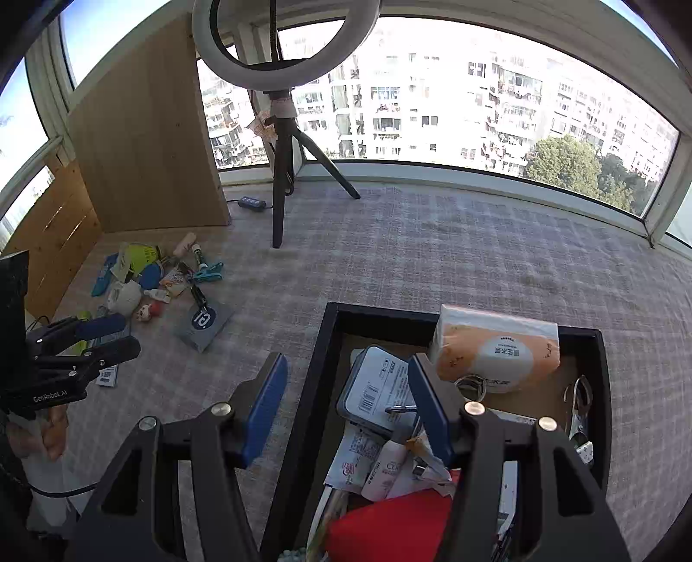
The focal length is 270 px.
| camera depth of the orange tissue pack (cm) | 17.3 |
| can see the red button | 0 |
